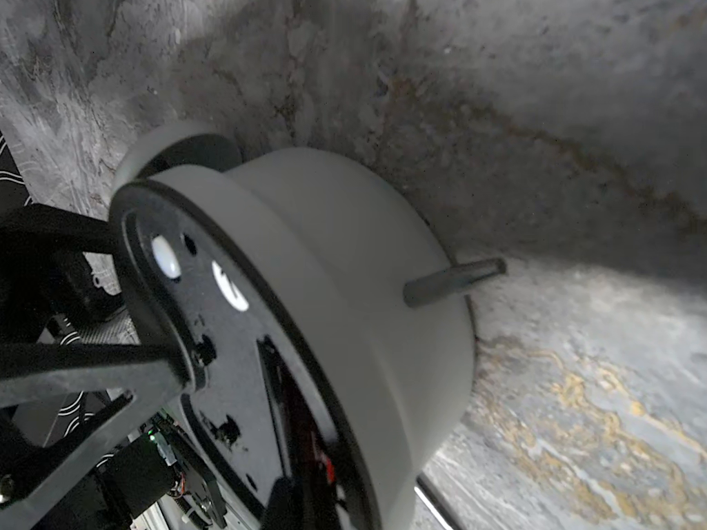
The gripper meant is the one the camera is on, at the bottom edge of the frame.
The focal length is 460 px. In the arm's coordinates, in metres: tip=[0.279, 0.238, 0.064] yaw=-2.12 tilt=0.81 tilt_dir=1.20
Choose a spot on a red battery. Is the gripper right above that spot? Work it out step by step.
Red battery: at (330, 473)
Spot straight below the gripper: (463, 348)
Gap right in the image ≈ 0.004 m
Gap up in the image ≈ 0.012 m (measured parallel to the ground, though from here the point appears below the landing spot)
Image right, in the arm's axes = (cos(yaw), sin(yaw)) = (cos(-2.12), sin(-2.12)) = (-0.522, -0.853)
Image up, in the arm's axes = (-sin(yaw), cos(yaw)) = (0.853, -0.522)
Move = gap right × image right + gap up × image up = 0.004 × (-0.522, -0.853) + 0.012 × (0.853, -0.522) = (0.008, -0.010) m
New position = tip + move = (0.279, 0.238) + (0.008, -0.010) = (0.287, 0.228) m
Distance to move = √(0.008² + (-0.010)²) = 0.013 m
Lined up (within 0.02 m)? 0.013 < 0.02, so yes
